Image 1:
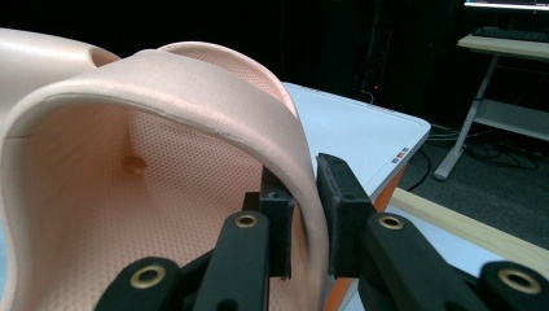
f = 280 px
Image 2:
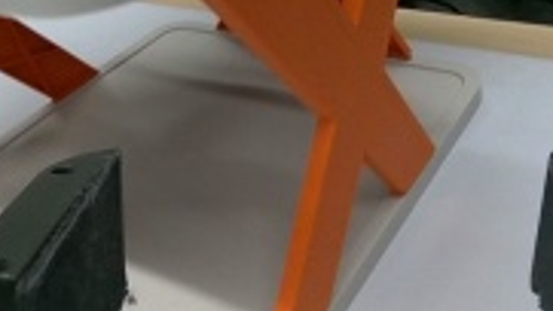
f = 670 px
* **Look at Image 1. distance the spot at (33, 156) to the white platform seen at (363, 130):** 289 millimeters.
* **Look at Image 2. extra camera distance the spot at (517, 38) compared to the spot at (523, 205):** 165 millimeters.
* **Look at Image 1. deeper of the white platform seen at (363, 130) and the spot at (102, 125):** The white platform seen at (363, 130).
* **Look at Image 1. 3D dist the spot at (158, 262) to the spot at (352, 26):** 1650 millimeters.
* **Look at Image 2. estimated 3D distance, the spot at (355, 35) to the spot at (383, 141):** 57 millimeters.
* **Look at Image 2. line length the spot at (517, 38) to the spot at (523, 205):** 205 millimeters.
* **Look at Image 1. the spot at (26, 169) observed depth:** 85 millimeters.
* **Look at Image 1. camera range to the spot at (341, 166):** 94 millimeters.
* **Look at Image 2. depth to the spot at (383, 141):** 264 millimeters.
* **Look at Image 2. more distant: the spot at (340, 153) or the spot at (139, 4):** The spot at (139, 4).
